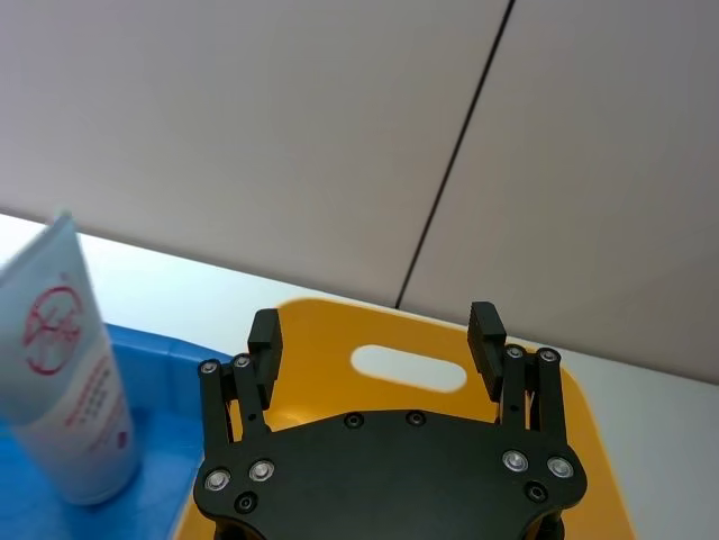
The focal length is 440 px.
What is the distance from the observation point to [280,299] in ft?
1.391

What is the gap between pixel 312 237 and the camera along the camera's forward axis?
39.5 centimetres

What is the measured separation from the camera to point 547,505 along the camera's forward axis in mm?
97

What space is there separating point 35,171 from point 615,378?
562 millimetres

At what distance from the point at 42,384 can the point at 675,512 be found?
1.372 feet

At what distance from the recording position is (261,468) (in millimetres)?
109

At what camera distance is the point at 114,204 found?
15.63 inches

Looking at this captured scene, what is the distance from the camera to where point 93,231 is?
16.74 inches

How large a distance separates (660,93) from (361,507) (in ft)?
1.042

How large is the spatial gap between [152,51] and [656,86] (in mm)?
338

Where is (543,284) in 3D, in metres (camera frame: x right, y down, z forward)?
(0.165, 0.015, 0.400)

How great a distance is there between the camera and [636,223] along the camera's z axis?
1.157 feet

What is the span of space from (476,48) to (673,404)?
37.5cm

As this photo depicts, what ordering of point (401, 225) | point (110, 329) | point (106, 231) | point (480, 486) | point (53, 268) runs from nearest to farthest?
point (480, 486)
point (53, 268)
point (110, 329)
point (401, 225)
point (106, 231)

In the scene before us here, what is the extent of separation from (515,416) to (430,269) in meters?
0.276

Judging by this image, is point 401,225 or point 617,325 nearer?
point 401,225

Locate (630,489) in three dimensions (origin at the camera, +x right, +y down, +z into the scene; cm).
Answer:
(20.5, 16.9, 33.2)

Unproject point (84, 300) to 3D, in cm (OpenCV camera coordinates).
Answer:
(-12.2, 1.5, 19.4)

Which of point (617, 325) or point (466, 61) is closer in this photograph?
point (466, 61)

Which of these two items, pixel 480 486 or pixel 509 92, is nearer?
pixel 480 486

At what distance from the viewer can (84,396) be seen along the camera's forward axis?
0.650ft

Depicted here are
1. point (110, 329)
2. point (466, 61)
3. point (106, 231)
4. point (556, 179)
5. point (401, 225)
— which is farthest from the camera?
point (106, 231)

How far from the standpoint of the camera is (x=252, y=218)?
0.389 meters
